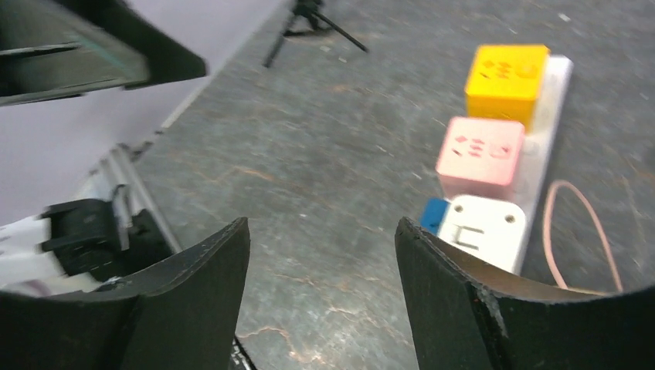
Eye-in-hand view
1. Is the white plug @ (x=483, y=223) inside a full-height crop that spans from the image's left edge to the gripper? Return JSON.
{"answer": "no"}
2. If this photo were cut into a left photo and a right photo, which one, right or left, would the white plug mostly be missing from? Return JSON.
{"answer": "left"}
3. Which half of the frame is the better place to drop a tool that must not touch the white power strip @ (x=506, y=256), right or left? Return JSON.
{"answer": "left"}
